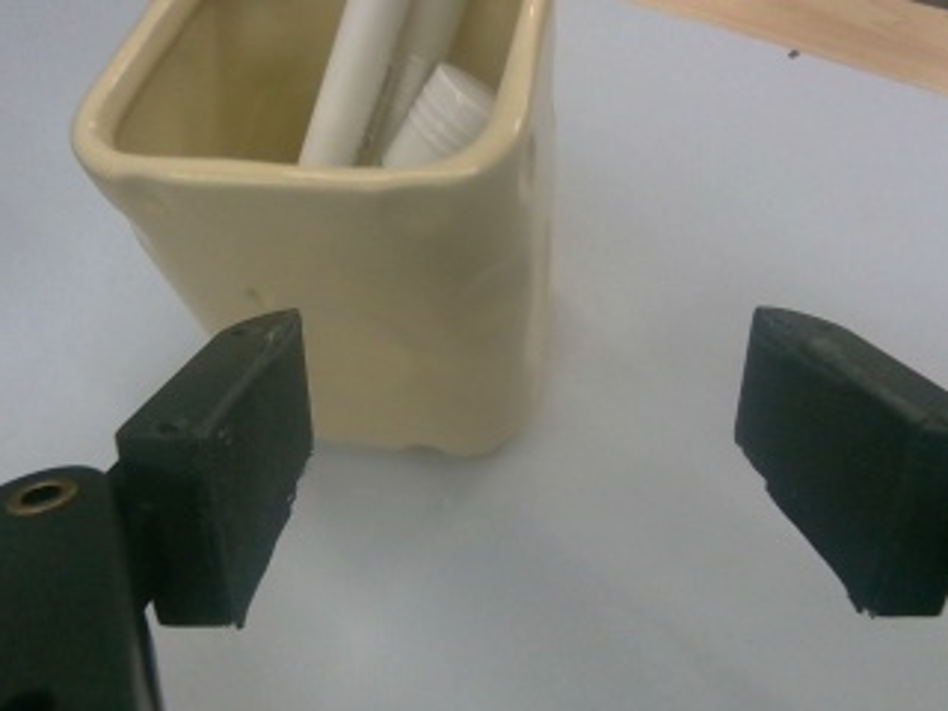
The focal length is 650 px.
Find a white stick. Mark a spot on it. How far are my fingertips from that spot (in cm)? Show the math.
Where the fingertips would meet: at (529, 405), depth ≈ 11.2 cm
White stick: at (368, 75), depth ≈ 14.0 cm
Forward = object depth - fingertip depth = 14.0 - 11.2 = 2.8 cm
Right of the fingertips ≈ -3.3 cm
Down from the fingertips ≈ -7.0 cm
Total distance = sqrt(forward^2 + right^2 + down^2) = sqrt(2.8^2 + (-3.3)^2 + (-7.0)^2) = 8.2 cm
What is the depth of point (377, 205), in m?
0.102
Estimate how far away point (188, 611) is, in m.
0.074
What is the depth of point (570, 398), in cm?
19.8
